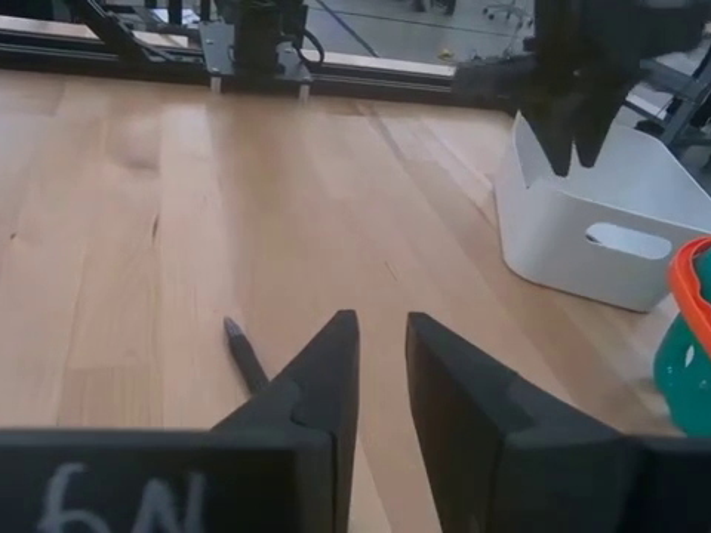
Question: how far between the spot at pixel (419, 156) and the white bin located at (606, 208)
Answer: 23.9 centimeters

Question: how far between the spot at pixel (646, 104) and the spot at pixel (451, 316)
Answer: 356.3 centimeters

Question: how far between the spot at pixel (529, 110) and the spot at pixel (97, 28)
Answer: 44.8 centimeters

Question: how far between the spot at pixel (613, 74) and the spot at pixel (699, 123)
Answer: 342.0 centimeters

Question: The white bin located at (606, 208) is how far from the camera?
Answer: 33.5 centimeters

